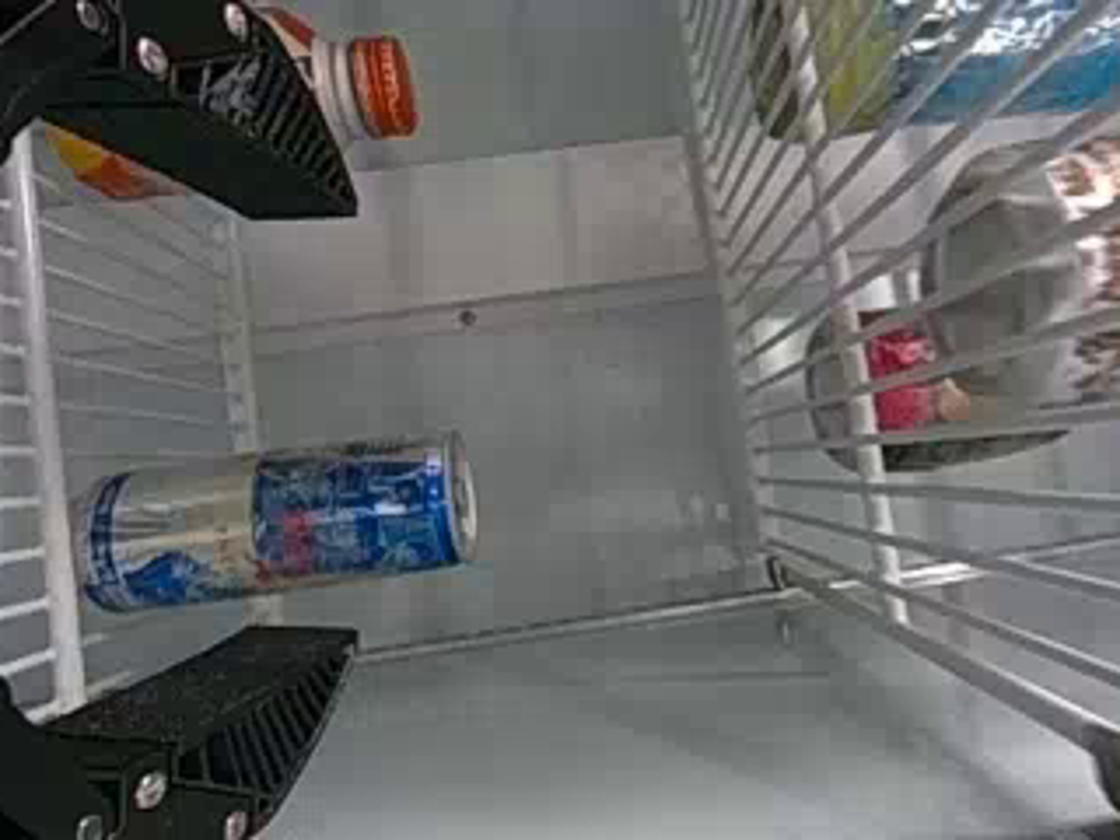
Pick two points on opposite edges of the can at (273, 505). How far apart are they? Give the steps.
Physical size ≈ 4.9 cm
Opposite edges: (266, 455), (285, 590)
Size in pixels = √((285 - 266)² + (590 - 455)²) = 136 px
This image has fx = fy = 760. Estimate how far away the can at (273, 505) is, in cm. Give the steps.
Distance = focal length × physical size / size in pixels = 760 × 4.9 / 136 = 27.4 cm
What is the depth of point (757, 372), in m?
0.433
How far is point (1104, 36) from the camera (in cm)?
29.5
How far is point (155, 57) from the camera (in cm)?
11.5
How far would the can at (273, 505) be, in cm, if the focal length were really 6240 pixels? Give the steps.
Distance = focal length × physical size / size in pixels = 6240 × 4.9 / 136 = 224.8 cm
